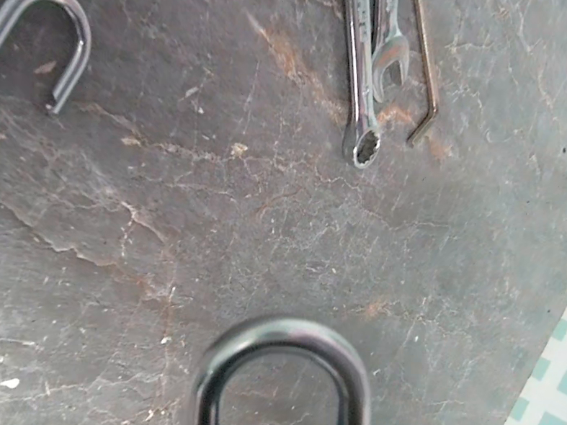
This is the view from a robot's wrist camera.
estimated depth of pixel (37, 257)	15.1 cm
far object pixel (454, 349) vs pixel (494, 365)	pixel (494, 365)
pixel (562, 145) distance from viewpoint	45.1 cm
pixel (516, 294) distance from lens	48.7 cm
shallower of pixel (368, 190) and pixel (29, 161)	pixel (29, 161)
